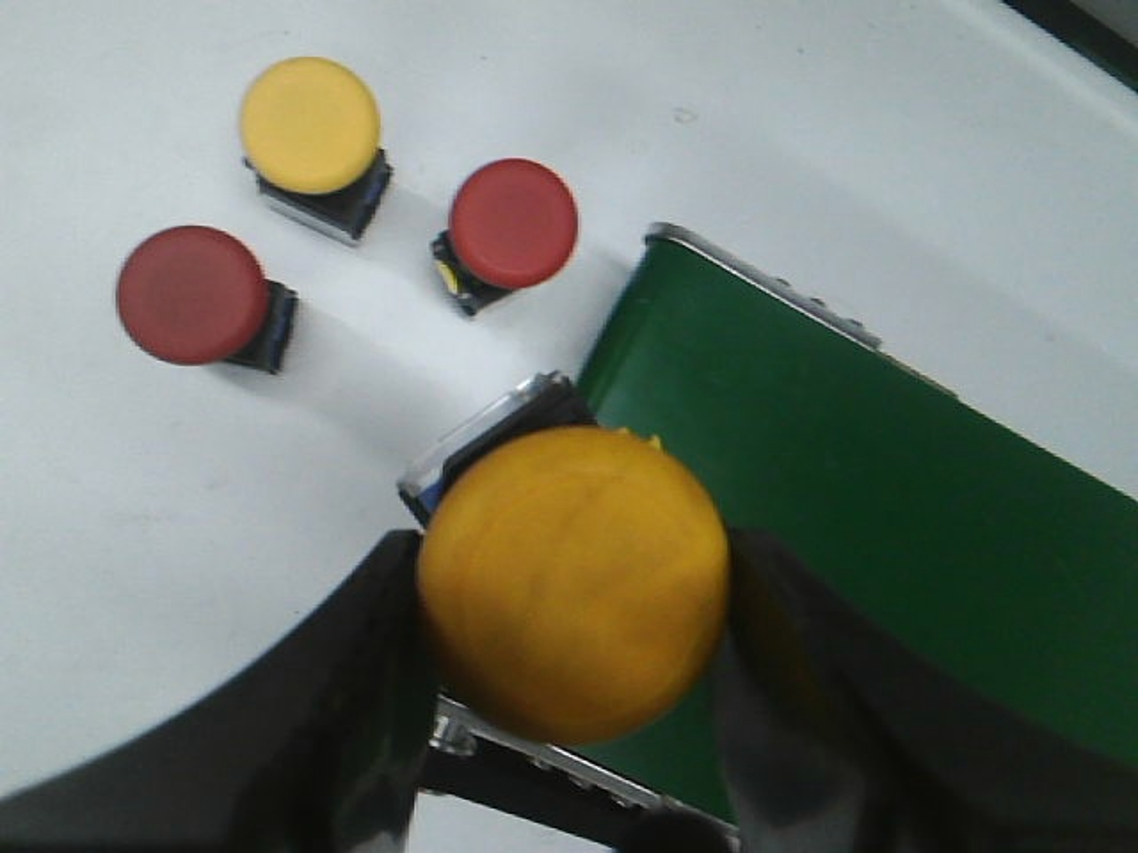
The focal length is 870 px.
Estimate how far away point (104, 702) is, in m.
0.29
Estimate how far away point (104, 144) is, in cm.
30.4
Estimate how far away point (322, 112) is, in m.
0.24
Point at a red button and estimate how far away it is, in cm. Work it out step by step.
Location: (191, 285)
Edges: (192, 226), (192, 363)
Size in pixels = 363 − 226 = 137 px
True size ≈ 3.7 cm
Distance = focal length × true size ÷ size in pixels = 870 × 3.7 ÷ 137 = 23.5 cm
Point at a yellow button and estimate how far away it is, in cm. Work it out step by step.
Location: (310, 114)
Edges: (240, 125), (379, 125)
Size in pixels = 379 − 240 = 139 px
True size ≈ 3.7 cm
Distance = focal length × true size ÷ size in pixels = 870 × 3.7 ÷ 139 = 23.2 cm
